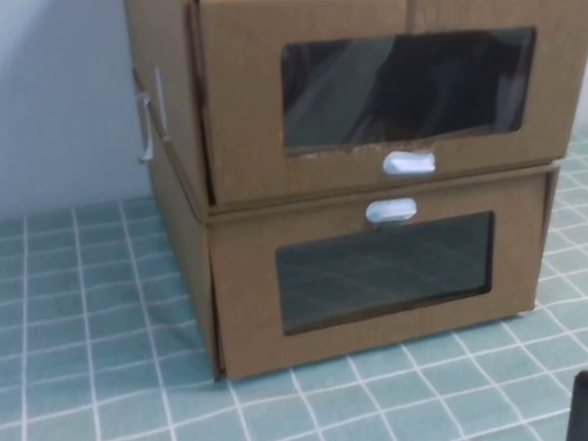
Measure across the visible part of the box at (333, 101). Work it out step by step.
Real span ≈ 31.8 cm
Edges: (151, 101), (575, 101)
Span in pixels = 575 - 151 = 424 px
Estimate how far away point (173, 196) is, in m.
0.56
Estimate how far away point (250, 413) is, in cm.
49.1
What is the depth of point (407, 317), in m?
0.55
